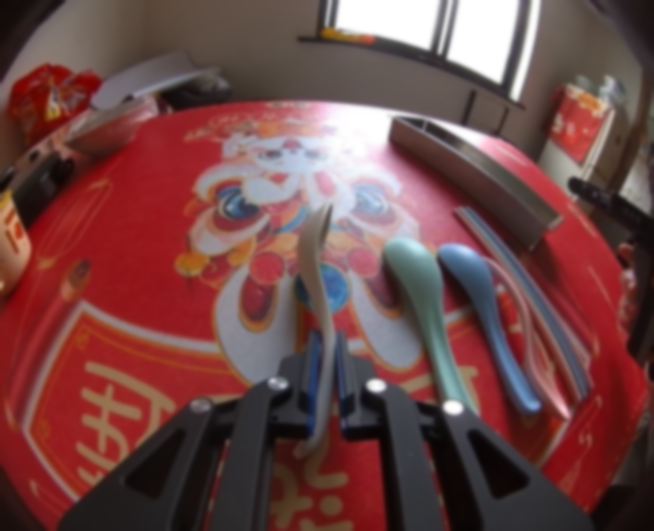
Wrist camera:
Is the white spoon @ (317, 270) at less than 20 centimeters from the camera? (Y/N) Y
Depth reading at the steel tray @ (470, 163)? 24.3 centimeters
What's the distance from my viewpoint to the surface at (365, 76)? 97.5 centimeters
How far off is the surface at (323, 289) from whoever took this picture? 12.7 centimeters
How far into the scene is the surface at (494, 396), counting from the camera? 11.5 centimeters
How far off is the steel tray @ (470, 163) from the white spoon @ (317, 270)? 24.6 centimeters
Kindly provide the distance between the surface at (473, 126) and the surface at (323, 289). 174.8 centimeters
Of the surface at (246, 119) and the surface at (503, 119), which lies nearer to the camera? the surface at (246, 119)
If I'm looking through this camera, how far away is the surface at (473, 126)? 122.5 centimeters
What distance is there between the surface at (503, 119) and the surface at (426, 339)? 190.6 centimeters
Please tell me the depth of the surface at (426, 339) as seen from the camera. 13.6 centimeters
